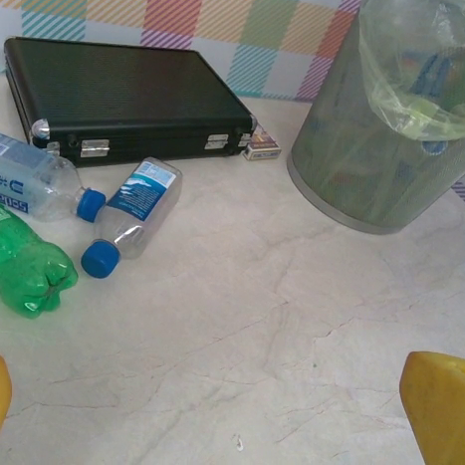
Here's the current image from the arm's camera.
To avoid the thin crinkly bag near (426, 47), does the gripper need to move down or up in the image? down
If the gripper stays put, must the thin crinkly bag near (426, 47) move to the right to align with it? No.
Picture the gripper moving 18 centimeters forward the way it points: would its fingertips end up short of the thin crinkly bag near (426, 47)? Yes.
